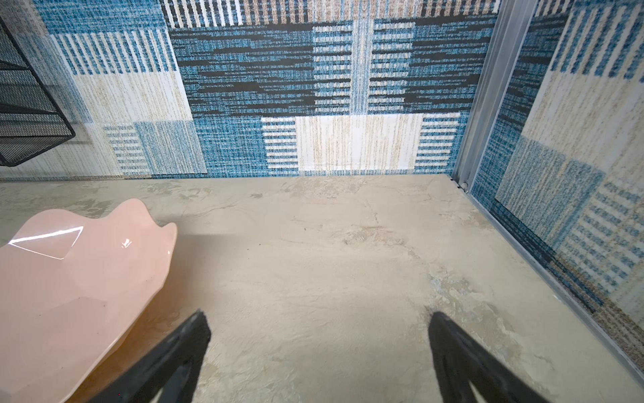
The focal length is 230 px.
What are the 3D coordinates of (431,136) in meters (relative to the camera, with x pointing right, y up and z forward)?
(0.234, 0.120, 0.470)

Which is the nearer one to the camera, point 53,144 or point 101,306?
point 101,306

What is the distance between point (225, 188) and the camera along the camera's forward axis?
44.3cm

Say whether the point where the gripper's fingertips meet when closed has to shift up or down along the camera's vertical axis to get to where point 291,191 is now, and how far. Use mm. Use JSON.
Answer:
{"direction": "up", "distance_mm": 62}

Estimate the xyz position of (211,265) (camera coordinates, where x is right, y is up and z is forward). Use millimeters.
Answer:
(-134, -79, 286)

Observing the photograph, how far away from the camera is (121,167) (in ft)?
1.71

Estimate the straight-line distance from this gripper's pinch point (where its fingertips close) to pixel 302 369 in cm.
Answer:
13.0

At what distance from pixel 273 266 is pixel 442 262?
21.1 centimetres

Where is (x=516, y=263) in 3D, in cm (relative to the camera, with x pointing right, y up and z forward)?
(24.2, -7.4, 27.7)

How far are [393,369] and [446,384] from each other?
0.429 feet

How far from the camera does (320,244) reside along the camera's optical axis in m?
0.31

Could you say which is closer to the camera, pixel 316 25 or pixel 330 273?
pixel 330 273

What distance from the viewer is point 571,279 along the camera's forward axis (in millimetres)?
289

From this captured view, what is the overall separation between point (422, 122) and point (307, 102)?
0.23 metres

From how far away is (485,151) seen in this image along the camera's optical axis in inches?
17.46

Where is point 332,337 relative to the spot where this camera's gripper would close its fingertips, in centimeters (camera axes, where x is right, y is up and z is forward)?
(1.5, -7.1, 11.9)

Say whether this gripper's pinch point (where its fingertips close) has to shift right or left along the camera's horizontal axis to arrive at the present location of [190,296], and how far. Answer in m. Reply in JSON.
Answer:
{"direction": "left", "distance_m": 0.140}

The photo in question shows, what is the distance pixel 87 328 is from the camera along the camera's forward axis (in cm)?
21.8

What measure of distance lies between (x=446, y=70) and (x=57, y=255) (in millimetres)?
625

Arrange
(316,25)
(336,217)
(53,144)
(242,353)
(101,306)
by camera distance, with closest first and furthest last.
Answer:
(242,353), (101,306), (336,217), (316,25), (53,144)

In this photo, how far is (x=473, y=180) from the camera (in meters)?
0.47

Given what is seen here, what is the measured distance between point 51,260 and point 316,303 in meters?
0.31

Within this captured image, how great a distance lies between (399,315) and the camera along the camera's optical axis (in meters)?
0.23

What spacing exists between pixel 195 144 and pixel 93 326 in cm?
35.9

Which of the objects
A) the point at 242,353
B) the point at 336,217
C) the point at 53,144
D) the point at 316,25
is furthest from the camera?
the point at 53,144

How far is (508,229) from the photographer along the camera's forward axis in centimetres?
38.9

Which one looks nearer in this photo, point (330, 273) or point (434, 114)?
point (330, 273)
